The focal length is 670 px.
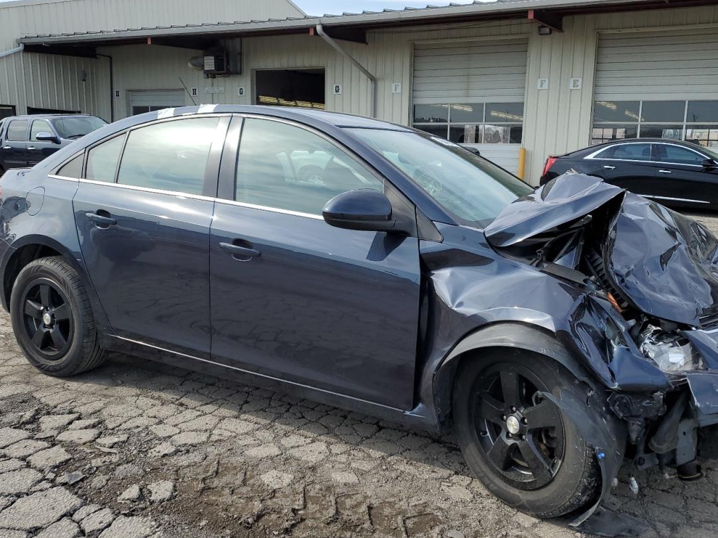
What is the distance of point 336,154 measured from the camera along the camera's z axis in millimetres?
3189

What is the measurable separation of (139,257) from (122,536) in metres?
1.50

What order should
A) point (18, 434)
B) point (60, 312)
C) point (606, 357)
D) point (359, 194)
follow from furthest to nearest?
point (60, 312) → point (18, 434) → point (359, 194) → point (606, 357)

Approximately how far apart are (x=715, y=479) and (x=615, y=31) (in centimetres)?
1468

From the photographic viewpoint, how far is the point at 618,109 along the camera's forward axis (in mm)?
15704

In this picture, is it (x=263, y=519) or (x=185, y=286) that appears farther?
(x=185, y=286)

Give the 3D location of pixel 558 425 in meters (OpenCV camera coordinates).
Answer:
(0.74, 0.58, 2.44)

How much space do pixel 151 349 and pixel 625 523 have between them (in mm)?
2464

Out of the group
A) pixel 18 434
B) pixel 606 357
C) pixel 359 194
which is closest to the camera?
pixel 606 357

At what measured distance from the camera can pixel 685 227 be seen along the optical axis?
10.9 feet

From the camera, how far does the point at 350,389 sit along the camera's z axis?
2.98 m

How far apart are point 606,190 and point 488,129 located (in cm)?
1539

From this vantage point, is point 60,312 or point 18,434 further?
point 60,312

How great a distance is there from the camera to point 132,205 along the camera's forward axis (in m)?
3.62

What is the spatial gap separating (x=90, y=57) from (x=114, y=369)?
894 inches

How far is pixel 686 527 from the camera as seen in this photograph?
2580 millimetres

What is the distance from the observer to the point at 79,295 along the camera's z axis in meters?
3.81

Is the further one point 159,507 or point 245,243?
point 245,243

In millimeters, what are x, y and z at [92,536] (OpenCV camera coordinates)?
(-979, 984, 2494)

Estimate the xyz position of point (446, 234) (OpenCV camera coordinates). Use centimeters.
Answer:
(36, -14, 278)

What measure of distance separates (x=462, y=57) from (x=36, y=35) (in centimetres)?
1450

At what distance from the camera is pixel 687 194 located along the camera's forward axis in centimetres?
1224

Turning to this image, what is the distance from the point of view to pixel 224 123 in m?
3.52
